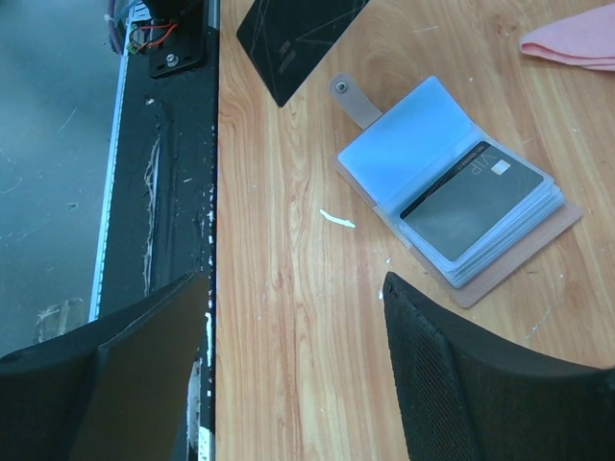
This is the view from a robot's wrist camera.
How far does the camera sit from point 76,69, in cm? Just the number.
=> 51.9
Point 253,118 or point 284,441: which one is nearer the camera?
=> point 284,441
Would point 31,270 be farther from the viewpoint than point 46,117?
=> no
